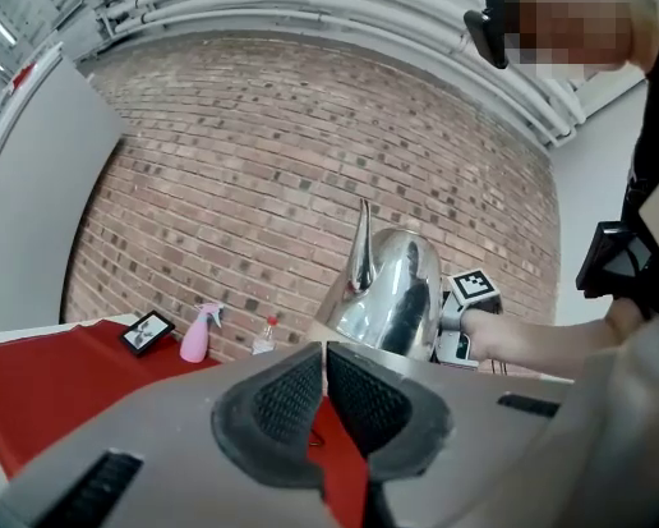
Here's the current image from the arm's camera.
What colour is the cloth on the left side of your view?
The cloth on the left is red.
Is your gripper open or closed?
My gripper looks closed, with the tips of its two jaws together.
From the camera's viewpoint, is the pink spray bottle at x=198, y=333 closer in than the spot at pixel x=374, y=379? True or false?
False.
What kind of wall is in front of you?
There is a brick wall in front of me.
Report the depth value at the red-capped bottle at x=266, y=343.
55.5 cm.
